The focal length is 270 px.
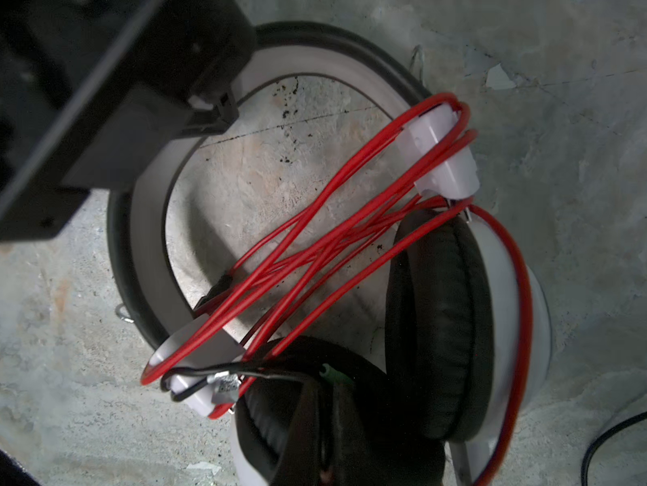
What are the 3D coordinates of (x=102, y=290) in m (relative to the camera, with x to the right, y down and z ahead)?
(-0.139, 0.028, 0.173)

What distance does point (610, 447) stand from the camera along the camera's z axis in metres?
0.223

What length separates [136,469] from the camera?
0.191m

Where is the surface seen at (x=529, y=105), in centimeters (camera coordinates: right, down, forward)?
(13.8, -8.7, 18.1)

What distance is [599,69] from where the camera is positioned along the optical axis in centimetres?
18.2

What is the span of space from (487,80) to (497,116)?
0.073ft

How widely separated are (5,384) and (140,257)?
144mm

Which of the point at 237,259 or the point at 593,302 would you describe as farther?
the point at 593,302

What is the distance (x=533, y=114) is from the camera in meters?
0.182

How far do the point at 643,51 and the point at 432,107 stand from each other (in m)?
0.206

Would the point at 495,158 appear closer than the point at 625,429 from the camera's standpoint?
Yes

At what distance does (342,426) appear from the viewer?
6.8cm

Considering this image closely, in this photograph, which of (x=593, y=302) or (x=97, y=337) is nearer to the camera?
(x=97, y=337)

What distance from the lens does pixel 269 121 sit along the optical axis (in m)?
0.168

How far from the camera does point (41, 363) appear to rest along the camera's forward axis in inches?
6.93

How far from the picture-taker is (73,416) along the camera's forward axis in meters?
0.182

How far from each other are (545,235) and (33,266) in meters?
0.337

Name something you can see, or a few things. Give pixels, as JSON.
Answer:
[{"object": "red cord", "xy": [304, 252]}]
